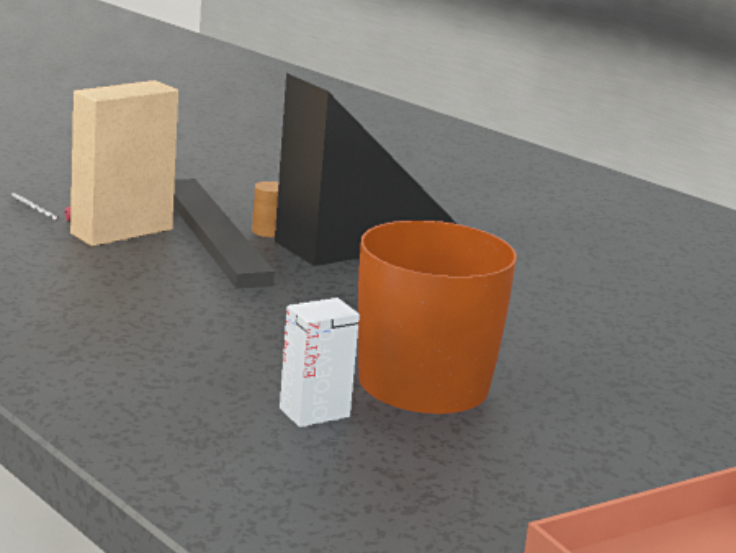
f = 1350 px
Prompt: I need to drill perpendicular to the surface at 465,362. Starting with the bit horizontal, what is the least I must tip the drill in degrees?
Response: 5

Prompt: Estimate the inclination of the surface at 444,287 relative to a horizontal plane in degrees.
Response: 89

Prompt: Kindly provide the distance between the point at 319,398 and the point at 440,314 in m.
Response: 0.067

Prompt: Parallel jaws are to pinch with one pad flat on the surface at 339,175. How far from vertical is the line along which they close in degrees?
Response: 90

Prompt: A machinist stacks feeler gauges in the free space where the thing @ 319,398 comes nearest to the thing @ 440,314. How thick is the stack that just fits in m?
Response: 0.017

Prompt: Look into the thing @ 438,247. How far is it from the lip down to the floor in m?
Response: 0.065

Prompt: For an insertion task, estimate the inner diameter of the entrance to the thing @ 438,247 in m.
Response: 0.072

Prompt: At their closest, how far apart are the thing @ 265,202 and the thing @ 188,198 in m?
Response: 0.015

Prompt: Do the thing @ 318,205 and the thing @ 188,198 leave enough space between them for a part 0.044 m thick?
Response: No

